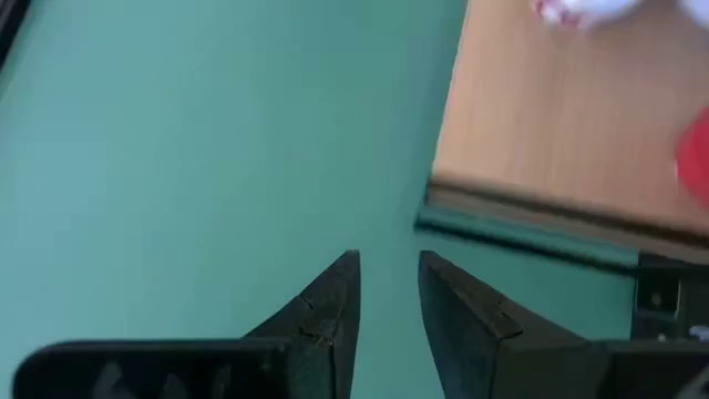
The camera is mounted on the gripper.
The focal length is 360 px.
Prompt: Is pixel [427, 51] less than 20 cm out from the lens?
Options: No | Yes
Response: No

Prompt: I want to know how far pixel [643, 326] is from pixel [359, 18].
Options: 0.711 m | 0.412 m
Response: 0.412 m

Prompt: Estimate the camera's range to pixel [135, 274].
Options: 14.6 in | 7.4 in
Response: 14.6 in

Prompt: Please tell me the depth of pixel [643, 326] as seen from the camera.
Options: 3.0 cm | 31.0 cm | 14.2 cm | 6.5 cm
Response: 31.0 cm

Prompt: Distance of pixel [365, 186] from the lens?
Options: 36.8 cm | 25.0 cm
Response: 36.8 cm

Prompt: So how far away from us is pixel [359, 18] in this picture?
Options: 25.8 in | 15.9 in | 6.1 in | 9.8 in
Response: 15.9 in

